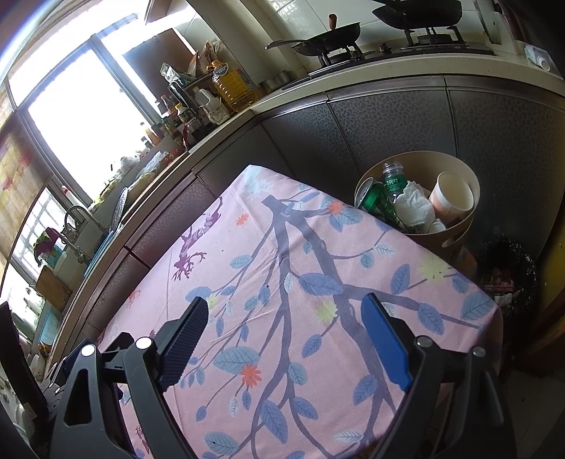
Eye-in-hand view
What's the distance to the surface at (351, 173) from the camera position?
780 millimetres.
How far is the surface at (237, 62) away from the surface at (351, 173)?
919 millimetres.
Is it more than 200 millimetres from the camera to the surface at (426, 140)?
Yes.
